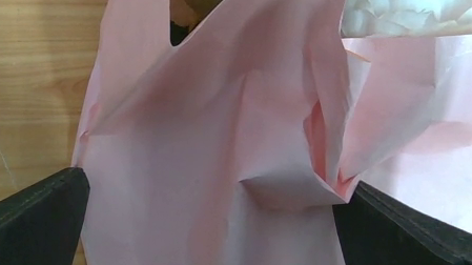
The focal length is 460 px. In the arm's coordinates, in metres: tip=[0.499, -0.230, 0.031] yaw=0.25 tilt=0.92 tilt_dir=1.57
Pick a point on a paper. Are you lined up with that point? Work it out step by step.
Paper: at (239, 122)
Spot straight below the gripper: (200, 180)
Gap right in the picture ≈ 0.004 m
Gap up in the picture ≈ 0.020 m
Picture right, in the arm's axes = (cos(yaw), sin(yaw)) = (cos(0.25), sin(0.25)) = (0.969, 0.247)
Picture up, in the arm's axes = (-sin(yaw), cos(yaw)) = (-0.247, 0.969)
Move = gap right × picture right + gap up × picture up = 0.004 × (0.969, 0.247) + 0.020 × (-0.247, 0.969) = (-0.001, 0.020) m
New position = tip + move = (0.499, -0.230) + (-0.001, 0.020) = (0.498, -0.210) m
Length of the move = √((-0.001)² + 0.020²) = 0.02002 m
Lined up (within 0.02 m)? 0.02002 ≥ 0.02, so no
